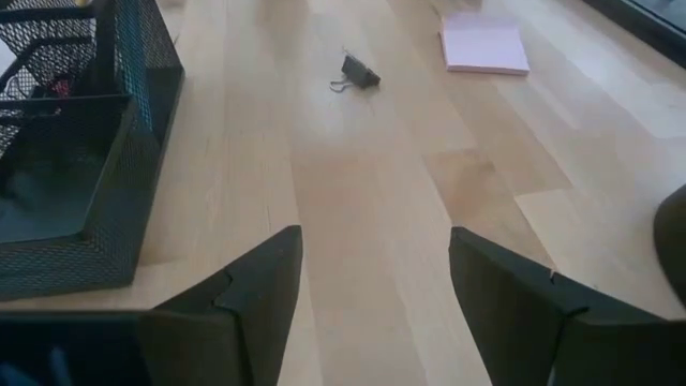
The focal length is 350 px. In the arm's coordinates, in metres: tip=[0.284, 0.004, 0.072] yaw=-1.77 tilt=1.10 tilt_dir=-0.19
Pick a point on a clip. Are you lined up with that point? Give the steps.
Clip: pixel (359, 73)
Spot straight below the gripper: (365, 343)
Offset right in the picture ≈ 0.001 m
Offset up in the picture ≈ 0.217 m
Picture right, in the arm's axes = (cos(yaw), sin(yaw)) = (cos(-1.77), sin(-1.77)) = (-0.198, -0.980)
Picture up, in the arm's axes = (-sin(yaw), cos(yaw)) = (0.980, -0.198)
Move = offset right × picture right + offset up × picture up = 0.001 × (-0.198, -0.980) + 0.217 × (0.980, -0.198) = (0.212, -0.044) m
Goal = tip + move = (0.284, 0.004) + (0.212, -0.044) = (0.496, -0.040) m
Length of the move = √(0.212² + (-0.044)²) = 0.217 m
Lined up (within 0.02 m)? 0.217 ≥ 0.02, so no
